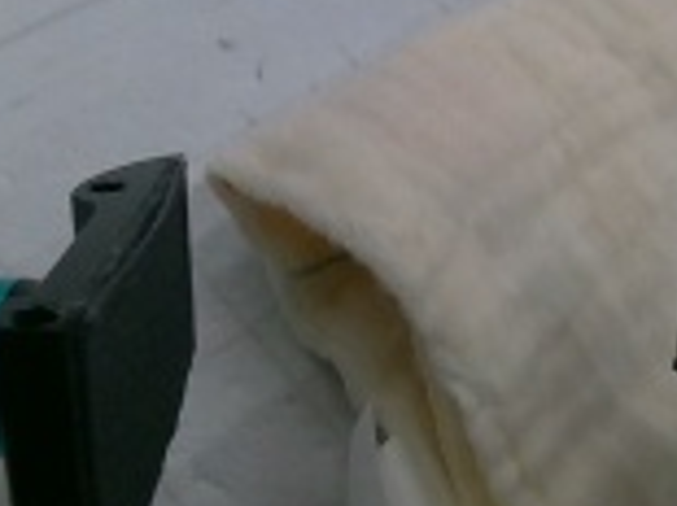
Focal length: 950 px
<question>Please determine how far apart the surface at x=45, y=15 and the surface at x=185, y=146 are. I need it in meters. Reply in plain English.</question>
<answer>They're about 0.031m apart.</answer>
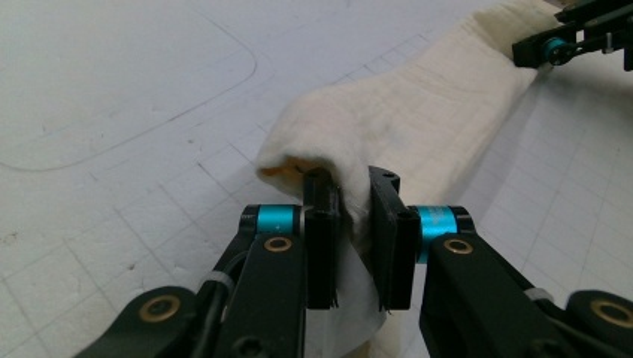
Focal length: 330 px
<question>Please determine how far apart the surface at x=36, y=108 and the surface at x=439, y=90 are. I need it in meters. Reply in plain English.</question>
<answer>They're about 0.225m apart.</answer>
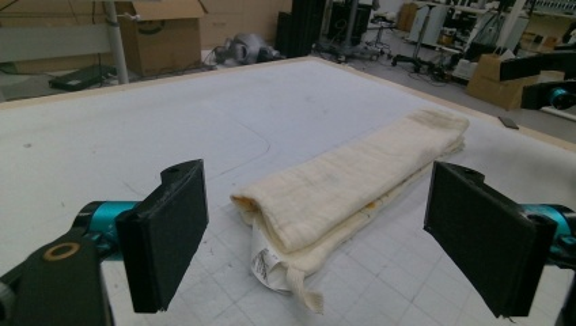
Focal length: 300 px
<question>Please determine how far apart the surface at x=102, y=23 and the surface at x=553, y=125 are. I need it in meters. Reply in plain English.</question>
<answer>They're about 3.278m apart.</answer>
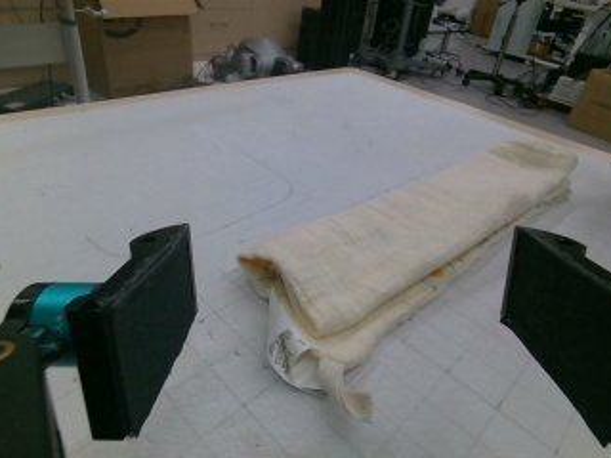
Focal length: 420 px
<question>Please determine how far apart the surface at x=260, y=352 and the surface at x=205, y=153 are. I need it in meters. Reply in plain English.</question>
<answer>They're about 0.208m apart.</answer>
